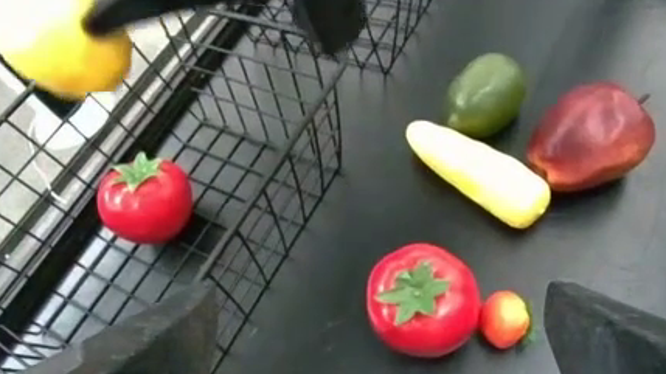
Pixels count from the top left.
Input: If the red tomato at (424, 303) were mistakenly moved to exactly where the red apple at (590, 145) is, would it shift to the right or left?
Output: right
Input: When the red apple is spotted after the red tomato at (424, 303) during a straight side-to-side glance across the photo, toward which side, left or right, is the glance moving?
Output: right
